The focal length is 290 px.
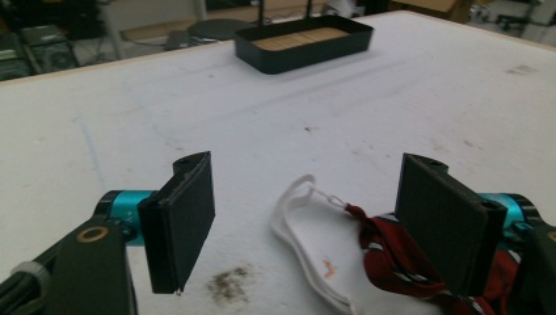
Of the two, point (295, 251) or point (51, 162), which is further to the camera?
point (51, 162)

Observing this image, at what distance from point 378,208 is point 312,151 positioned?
0.07m

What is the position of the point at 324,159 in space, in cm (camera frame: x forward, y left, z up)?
(23.4, -3.8, -0.2)

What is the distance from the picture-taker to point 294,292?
15.0cm

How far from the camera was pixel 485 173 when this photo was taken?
0.742ft

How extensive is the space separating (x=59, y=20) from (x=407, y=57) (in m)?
2.62

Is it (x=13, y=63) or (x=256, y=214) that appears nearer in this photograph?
(x=256, y=214)

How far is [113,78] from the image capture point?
33.7 cm

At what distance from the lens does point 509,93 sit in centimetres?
33.8

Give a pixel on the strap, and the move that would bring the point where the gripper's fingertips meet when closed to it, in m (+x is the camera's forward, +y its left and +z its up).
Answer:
(286, 227), offset (0.063, 0.004, -0.036)

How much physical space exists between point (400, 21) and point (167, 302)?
63.0 centimetres

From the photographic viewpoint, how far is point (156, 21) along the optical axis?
1711mm

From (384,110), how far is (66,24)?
2.68 m

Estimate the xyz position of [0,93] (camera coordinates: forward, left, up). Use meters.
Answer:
(0.300, 0.294, 0.067)

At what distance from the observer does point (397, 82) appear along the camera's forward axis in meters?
0.35

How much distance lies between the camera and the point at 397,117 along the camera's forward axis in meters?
0.29

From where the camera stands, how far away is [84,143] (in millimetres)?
239

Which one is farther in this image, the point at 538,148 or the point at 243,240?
the point at 538,148
